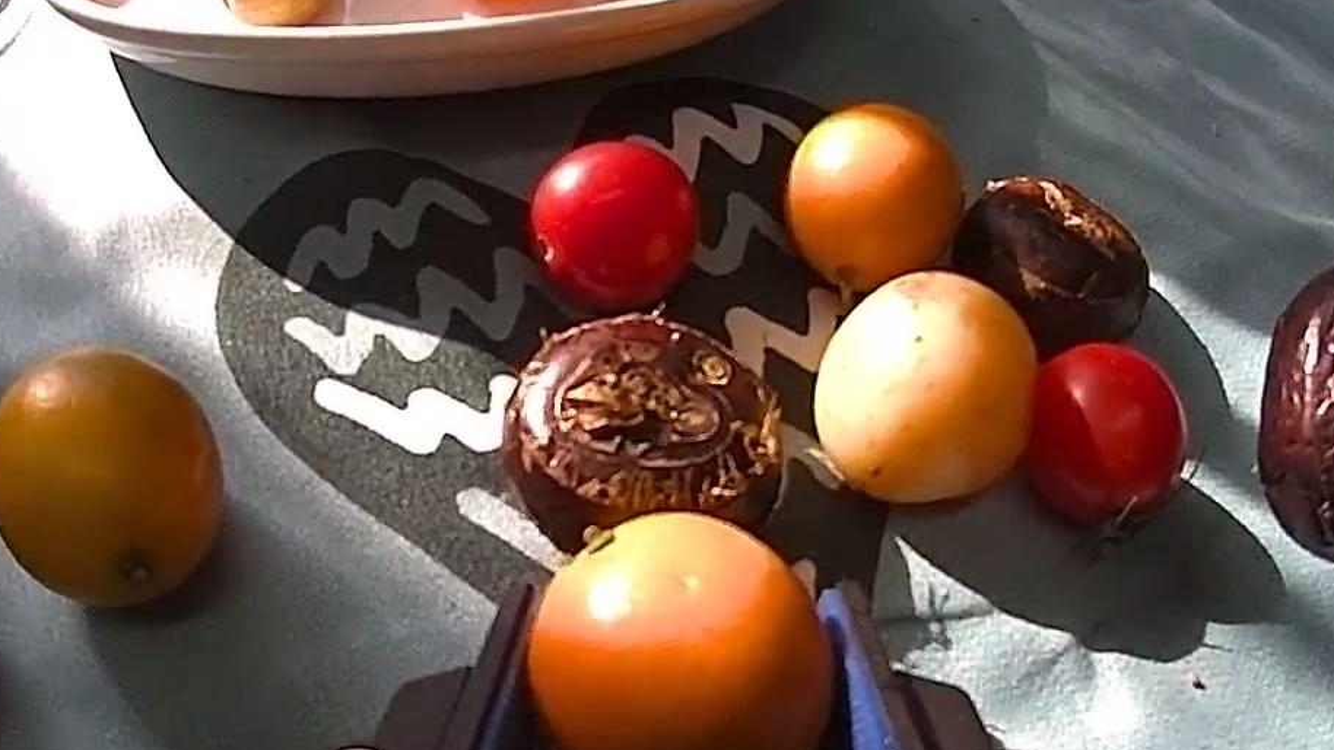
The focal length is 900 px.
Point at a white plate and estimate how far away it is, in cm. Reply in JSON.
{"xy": [406, 26], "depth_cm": 15.3}
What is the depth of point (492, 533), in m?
0.138
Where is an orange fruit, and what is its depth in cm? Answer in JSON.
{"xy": [98, 455], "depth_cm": 10.3}
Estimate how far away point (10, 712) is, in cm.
10.5
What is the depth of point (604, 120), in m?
0.197
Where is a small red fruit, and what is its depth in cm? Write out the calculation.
Position in the image: (618, 212)
Edge pixels: (530, 226), (698, 226)
Span in the image = 698 − 530 = 168 px
Physical span ≈ 3.0 cm
Depth = focal length × physical span / span in the image = 900 × 3.0 / 168 = 16.1 cm
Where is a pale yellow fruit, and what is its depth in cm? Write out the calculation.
Position in the image: (926, 383)
Edge pixels: (925, 272), (925, 502)
Span in the image = 502 − 272 = 230 px
Physical span ≈ 3.6 cm
Depth = focal length × physical span / span in the image = 900 × 3.6 / 230 = 14.1 cm
